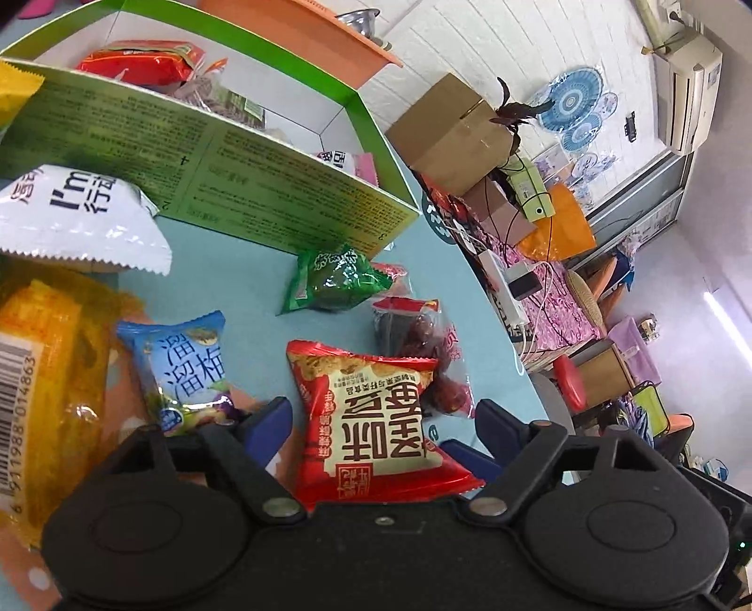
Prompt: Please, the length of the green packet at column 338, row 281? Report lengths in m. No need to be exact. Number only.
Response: 0.05

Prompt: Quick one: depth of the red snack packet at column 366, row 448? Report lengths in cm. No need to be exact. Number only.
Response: 13

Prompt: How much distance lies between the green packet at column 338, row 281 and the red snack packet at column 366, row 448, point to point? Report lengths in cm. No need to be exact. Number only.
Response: 9

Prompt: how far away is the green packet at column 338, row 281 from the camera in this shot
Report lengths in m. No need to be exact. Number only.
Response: 0.18

